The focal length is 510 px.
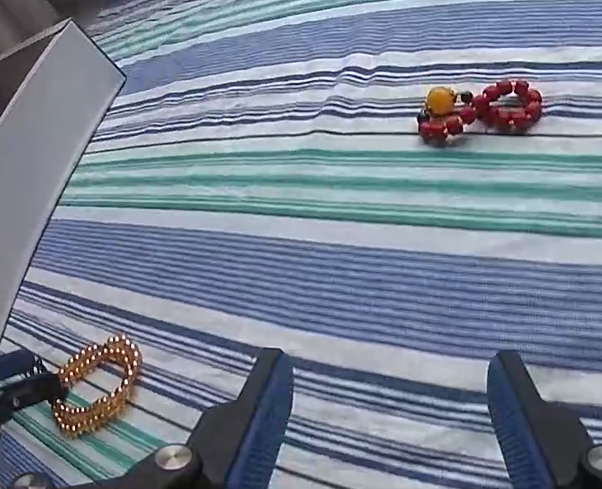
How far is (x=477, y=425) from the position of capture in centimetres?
21.1

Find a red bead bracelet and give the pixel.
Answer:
(482, 113)

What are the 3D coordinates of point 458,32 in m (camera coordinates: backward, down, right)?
(-0.325, -0.152, 0.109)

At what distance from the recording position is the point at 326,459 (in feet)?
0.786

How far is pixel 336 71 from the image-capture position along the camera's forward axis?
363 mm

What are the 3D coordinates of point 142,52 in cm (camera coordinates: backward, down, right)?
(-54.6, -22.1, -19.4)

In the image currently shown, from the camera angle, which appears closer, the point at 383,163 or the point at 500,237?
the point at 500,237

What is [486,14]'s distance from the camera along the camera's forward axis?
1.051 feet

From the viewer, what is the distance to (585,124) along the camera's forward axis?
0.812 feet

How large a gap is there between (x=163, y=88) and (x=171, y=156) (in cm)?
10.6

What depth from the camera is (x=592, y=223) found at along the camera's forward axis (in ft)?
0.732

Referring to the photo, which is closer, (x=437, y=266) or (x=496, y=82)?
(x=437, y=266)

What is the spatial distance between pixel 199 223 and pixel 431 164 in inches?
6.69

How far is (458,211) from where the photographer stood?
0.867 ft

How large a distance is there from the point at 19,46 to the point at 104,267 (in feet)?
1.144

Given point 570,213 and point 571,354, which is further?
point 570,213

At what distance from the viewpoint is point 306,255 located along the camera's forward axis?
302mm

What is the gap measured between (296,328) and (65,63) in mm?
383
